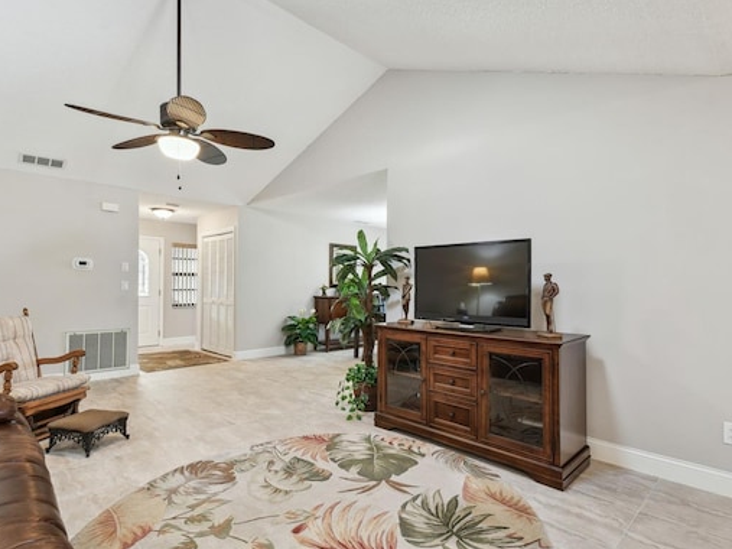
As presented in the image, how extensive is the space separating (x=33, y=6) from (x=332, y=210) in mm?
4389

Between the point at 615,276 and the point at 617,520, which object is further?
the point at 615,276

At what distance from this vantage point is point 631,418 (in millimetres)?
2731

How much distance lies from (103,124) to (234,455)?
12.1 feet

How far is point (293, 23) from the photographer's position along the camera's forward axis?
3640 millimetres

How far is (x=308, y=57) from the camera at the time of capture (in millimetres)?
4067

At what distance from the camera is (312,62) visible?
415 cm

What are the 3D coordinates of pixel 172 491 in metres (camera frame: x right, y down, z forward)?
(-1.15, 1.29, 2.39)

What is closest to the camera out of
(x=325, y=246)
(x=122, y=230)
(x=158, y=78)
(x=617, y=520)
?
(x=617, y=520)

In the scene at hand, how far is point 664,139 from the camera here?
104 inches

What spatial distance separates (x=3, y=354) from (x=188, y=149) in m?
2.34

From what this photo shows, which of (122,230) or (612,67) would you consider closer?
(612,67)

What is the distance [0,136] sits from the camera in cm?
413

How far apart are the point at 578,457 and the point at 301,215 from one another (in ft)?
18.9

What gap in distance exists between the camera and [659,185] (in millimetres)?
2645

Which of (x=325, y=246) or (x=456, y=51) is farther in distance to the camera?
(x=325, y=246)

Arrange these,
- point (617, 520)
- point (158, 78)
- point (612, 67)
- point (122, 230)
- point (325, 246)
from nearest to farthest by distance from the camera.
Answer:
1. point (617, 520)
2. point (612, 67)
3. point (158, 78)
4. point (122, 230)
5. point (325, 246)

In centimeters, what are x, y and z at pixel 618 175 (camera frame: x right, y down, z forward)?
(173, -67, 281)

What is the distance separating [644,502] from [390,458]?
1.52m

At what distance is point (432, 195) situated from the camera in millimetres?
3866

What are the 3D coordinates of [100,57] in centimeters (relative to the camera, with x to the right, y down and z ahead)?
(-230, -188, 354)

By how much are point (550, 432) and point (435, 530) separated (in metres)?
0.97

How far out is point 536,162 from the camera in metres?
3.20
